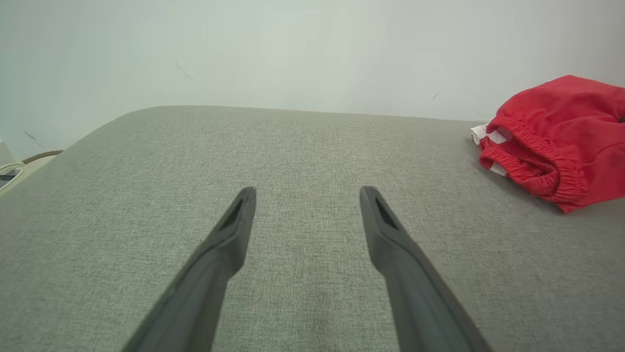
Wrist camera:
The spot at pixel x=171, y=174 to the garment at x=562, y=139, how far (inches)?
Just about 14.8in.
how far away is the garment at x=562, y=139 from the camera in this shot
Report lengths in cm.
24.6cm or so.
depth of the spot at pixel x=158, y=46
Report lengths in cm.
50.5cm.
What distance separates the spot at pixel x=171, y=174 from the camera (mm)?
Close to 250mm.
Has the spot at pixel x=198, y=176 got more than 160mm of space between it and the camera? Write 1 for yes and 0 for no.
1
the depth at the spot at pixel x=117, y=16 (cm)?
The camera is 47.3cm from the spot at pixel x=117, y=16.
